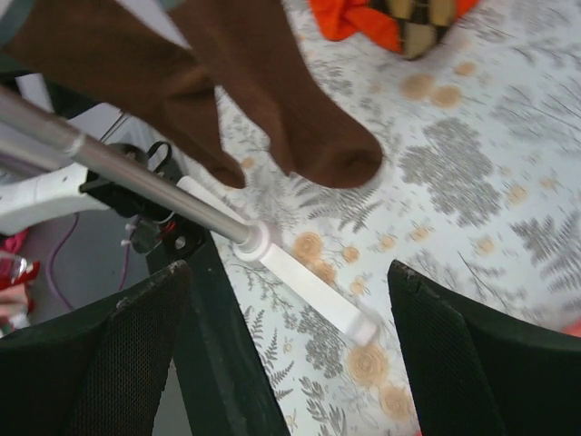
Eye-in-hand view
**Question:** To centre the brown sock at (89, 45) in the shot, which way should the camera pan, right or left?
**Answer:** left

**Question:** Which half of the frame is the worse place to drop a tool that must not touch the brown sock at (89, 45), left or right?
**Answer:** left

